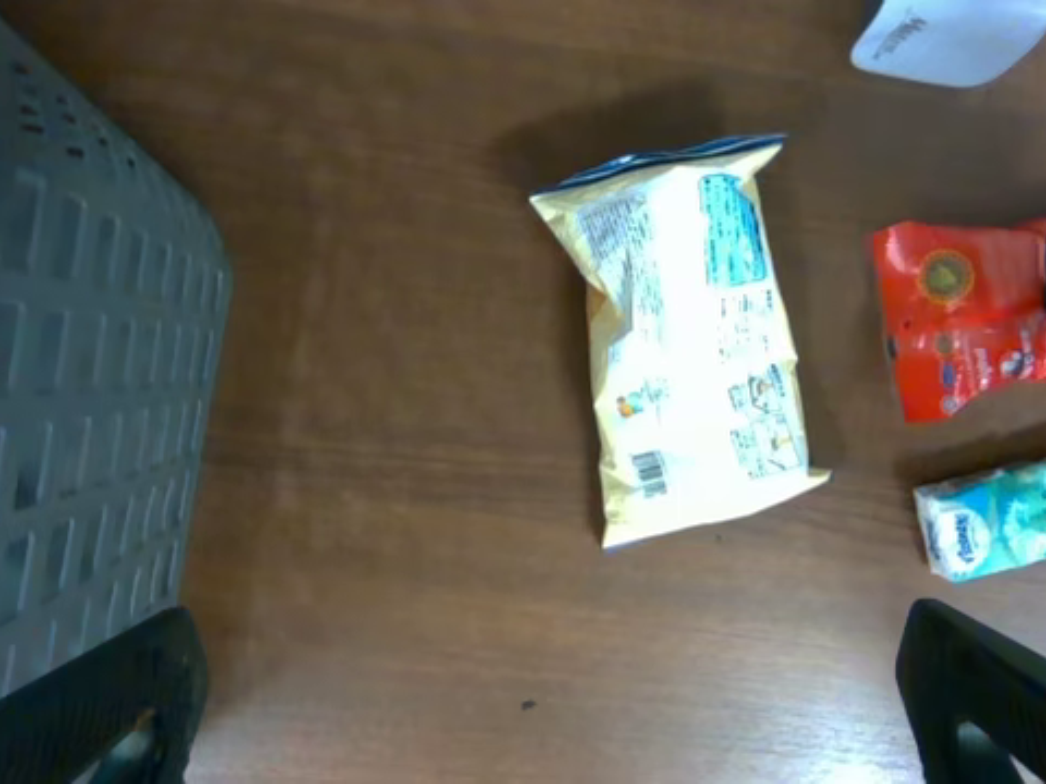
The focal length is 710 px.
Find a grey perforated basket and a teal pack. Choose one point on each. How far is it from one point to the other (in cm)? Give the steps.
Grey perforated basket: at (44, 286), depth ≈ 21.4 cm
Teal pack: at (994, 512), depth ≈ 39.7 cm
Gap in the image plane ≈ 41.6 cm
Depth gap = 39.7 − 21.4 = 18.3 cm
Straight-line distance = √(gap in the image plane² + depth gap²) = √(41.6² + 18.3²) = 45.4 cm
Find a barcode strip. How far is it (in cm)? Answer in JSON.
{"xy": [650, 467], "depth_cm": 38.7}
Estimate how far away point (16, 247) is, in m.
0.198
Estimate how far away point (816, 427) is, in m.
0.425
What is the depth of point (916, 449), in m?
0.427
